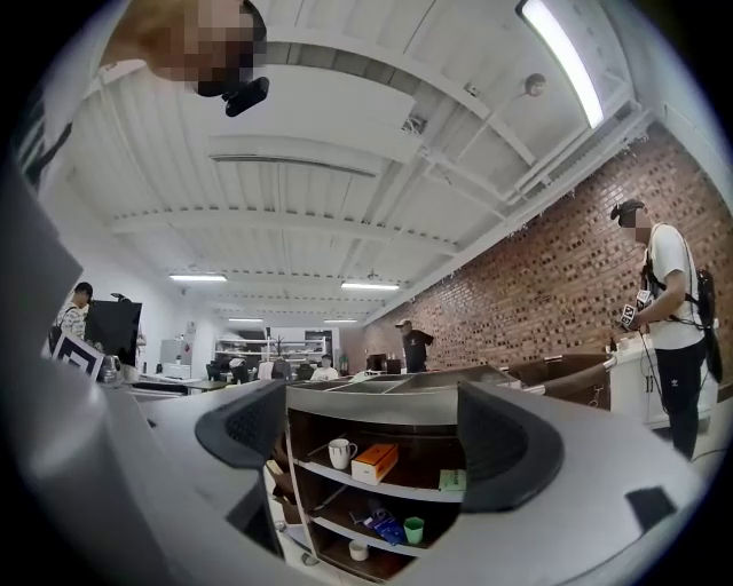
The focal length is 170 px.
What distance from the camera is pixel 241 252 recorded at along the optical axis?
2577 millimetres

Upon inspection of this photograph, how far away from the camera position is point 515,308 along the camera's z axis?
1918 mm

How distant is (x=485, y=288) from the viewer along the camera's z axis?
7.914 feet

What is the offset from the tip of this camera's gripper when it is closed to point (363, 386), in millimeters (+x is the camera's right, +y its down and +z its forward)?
(-12, 337, 578)

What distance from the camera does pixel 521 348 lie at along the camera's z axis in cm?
177.9

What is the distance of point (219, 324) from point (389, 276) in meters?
5.22

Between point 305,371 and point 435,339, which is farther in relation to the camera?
point 305,371

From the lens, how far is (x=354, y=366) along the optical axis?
538.7 centimetres

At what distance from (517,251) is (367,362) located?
5.15 metres

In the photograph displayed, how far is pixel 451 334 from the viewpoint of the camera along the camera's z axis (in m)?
3.00

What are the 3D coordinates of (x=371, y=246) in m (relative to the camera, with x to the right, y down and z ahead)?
(0.060, -0.825, 2.916)

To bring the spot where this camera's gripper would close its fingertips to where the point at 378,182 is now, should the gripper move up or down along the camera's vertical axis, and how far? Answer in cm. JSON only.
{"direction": "up", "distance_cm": 131.0}

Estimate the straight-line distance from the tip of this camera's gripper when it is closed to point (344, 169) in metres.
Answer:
1.64

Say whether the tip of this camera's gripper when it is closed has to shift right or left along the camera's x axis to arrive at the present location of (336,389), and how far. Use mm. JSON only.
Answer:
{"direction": "left", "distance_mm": 109}

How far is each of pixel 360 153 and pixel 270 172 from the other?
0.99 m

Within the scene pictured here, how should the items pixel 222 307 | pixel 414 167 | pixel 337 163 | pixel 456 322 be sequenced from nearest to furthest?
1. pixel 337 163
2. pixel 414 167
3. pixel 456 322
4. pixel 222 307

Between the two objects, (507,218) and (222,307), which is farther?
(222,307)

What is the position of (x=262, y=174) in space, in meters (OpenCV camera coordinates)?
(-1.105, -1.262, 1.437)

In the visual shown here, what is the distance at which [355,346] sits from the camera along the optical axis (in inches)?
219.55

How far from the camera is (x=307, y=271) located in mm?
3523

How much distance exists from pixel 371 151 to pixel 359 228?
1225mm

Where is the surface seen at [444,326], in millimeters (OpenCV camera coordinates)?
(1500, 632, 3191)

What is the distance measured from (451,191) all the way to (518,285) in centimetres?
152.6

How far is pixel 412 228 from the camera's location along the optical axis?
2.55m

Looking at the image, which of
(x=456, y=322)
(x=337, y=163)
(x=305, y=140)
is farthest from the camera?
(x=456, y=322)

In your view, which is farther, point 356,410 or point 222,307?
point 222,307

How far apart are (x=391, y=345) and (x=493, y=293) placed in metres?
3.48
